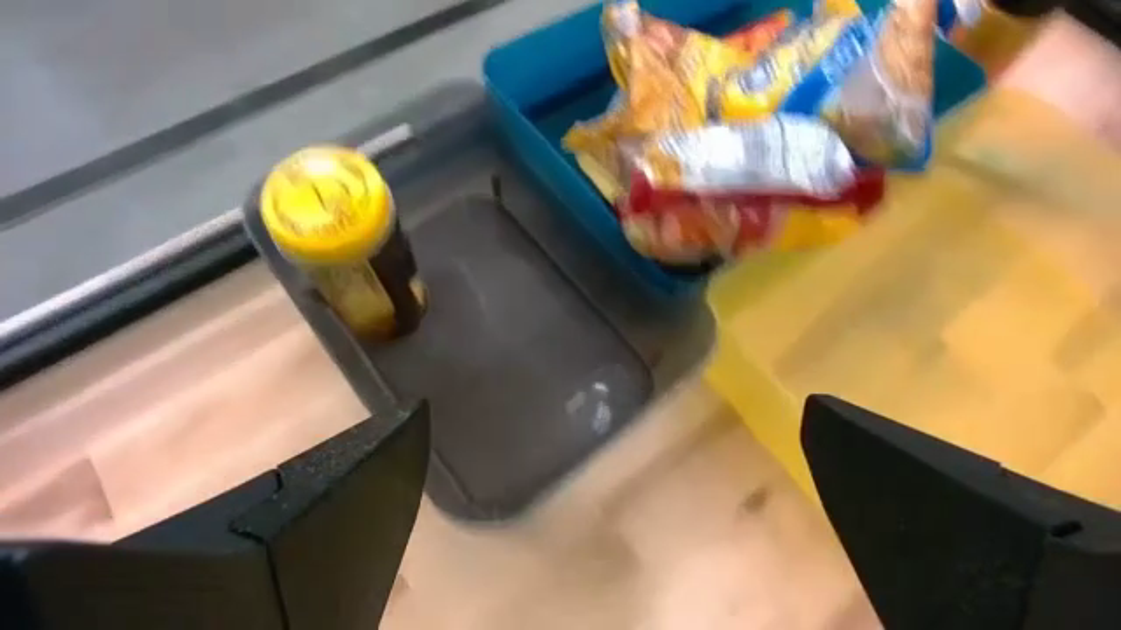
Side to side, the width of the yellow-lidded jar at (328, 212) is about 4.1 cm.
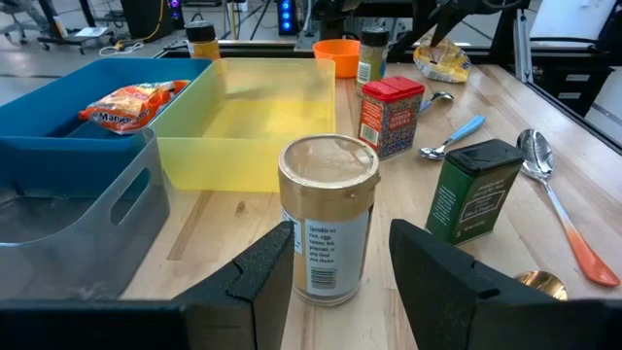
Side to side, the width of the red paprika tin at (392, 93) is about 6.7 cm.
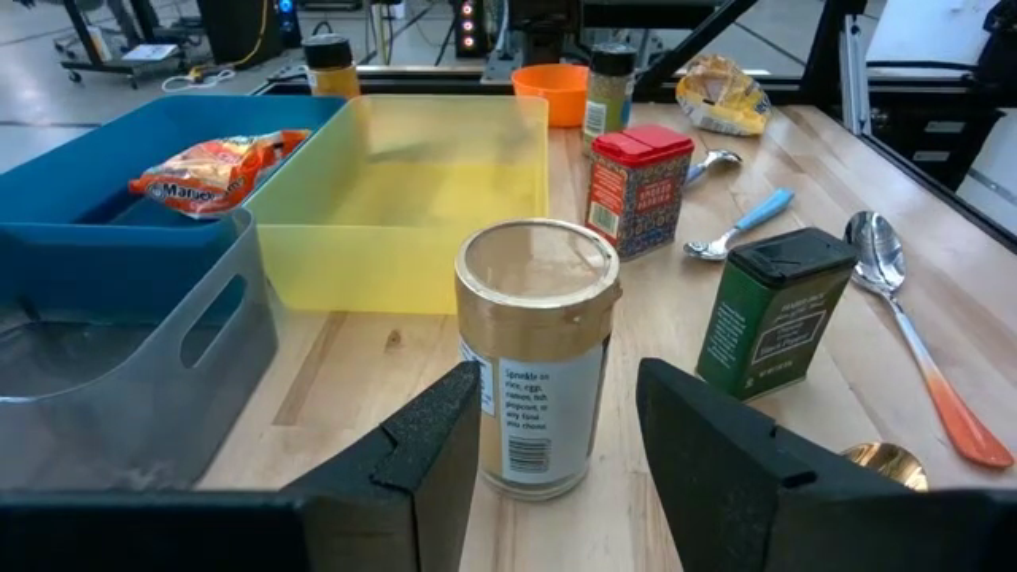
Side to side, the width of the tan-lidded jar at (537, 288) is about 4.9 cm.
